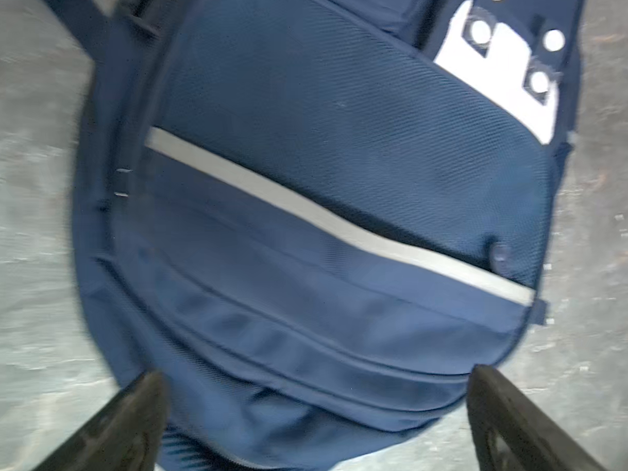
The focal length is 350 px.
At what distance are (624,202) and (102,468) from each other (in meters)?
0.586

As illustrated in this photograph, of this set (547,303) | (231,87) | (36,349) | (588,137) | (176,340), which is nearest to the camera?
(231,87)

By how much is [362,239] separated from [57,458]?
0.144m

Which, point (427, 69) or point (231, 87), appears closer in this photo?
point (231, 87)

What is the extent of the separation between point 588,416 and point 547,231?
30.4cm

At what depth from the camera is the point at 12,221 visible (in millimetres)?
216

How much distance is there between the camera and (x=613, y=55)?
17.33 inches

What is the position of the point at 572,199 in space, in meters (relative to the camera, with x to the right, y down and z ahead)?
(0.308, -0.042, 0.408)

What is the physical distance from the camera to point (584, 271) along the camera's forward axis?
0.416 m

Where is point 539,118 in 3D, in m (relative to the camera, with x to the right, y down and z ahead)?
(0.157, -0.077, 0.233)

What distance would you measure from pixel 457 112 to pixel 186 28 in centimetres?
16.2

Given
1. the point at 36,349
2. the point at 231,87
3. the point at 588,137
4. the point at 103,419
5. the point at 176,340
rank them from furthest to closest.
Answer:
the point at 588,137 → the point at 36,349 → the point at 176,340 → the point at 231,87 → the point at 103,419

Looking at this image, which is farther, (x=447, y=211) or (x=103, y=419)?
(x=447, y=211)

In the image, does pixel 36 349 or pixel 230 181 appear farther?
pixel 36 349

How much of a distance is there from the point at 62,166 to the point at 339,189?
18.2cm

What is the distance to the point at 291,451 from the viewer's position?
0.703 feet

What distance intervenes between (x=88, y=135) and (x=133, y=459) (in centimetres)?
18.3

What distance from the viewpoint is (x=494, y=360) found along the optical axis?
0.227m

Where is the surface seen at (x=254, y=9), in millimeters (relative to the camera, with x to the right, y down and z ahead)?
(-31, -110, 169)

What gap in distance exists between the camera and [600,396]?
425mm

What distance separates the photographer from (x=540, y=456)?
0.231ft

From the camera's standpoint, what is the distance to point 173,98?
171 mm

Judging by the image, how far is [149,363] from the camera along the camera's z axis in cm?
19.7
